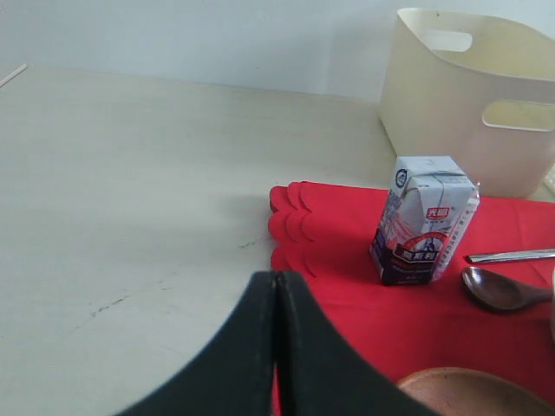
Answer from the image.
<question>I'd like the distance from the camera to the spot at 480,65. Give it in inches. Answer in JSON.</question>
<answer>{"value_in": 24.4}</answer>
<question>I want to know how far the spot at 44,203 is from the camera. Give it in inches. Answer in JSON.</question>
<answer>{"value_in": 16.2}</answer>
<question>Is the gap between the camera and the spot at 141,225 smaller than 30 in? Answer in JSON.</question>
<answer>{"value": true}</answer>
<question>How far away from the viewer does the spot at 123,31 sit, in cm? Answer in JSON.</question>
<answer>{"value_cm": 63.8}</answer>
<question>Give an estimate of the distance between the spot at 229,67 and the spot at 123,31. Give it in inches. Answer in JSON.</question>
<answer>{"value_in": 6.4}</answer>
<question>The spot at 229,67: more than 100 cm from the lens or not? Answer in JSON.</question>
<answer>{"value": false}</answer>
